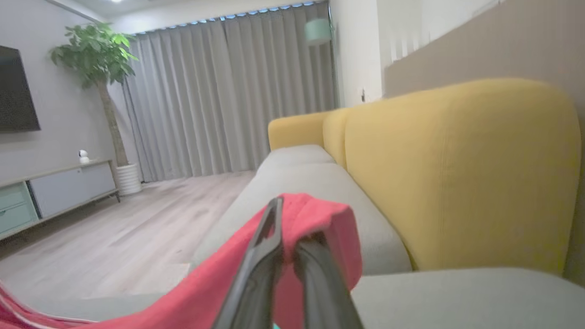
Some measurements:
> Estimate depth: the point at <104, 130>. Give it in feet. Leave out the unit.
10.6
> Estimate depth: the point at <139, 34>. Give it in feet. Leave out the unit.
11.9
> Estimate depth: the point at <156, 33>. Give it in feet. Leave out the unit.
12.0
